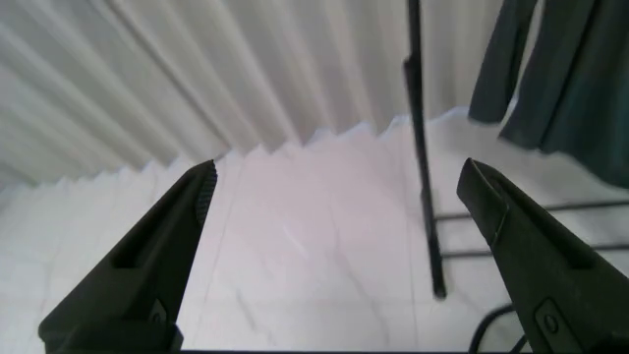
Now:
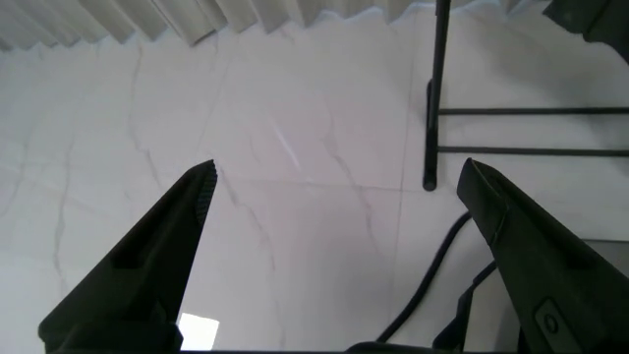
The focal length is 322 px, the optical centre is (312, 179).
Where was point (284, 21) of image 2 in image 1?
[284, 141]
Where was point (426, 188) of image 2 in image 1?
[436, 297]
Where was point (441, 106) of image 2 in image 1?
[436, 213]
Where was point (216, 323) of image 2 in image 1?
out of view
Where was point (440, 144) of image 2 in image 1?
[443, 250]
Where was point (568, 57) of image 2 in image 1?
[542, 156]
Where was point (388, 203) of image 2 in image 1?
[403, 316]
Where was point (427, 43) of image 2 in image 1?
[414, 153]
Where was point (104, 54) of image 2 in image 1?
[122, 183]
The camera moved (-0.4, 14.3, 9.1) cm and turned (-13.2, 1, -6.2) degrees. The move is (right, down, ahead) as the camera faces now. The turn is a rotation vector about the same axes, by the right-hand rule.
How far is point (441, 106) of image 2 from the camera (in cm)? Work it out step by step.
In image 1: (436, 213)
Lens distortion: small
Corrected for the turn = (436, 213) rotated by (13.2, -1, 6.2) degrees = (429, 151)
Parallax in y = 151 - 106 = 45 px
Pixels from centre = 151 - 179 = -28 px
Depth = (focal length * move down - pixels from centre * move ahead) / parallax = (322 * 14.3 - (-28) * 9.1) / 45 = (4604.6 - (-254.8)) / 45 = 4859.4 / 45 = 108.0 cm
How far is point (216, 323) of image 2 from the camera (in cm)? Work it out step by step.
In image 1: out of view, so can't triangulate
Depth ~ 95.8 cm
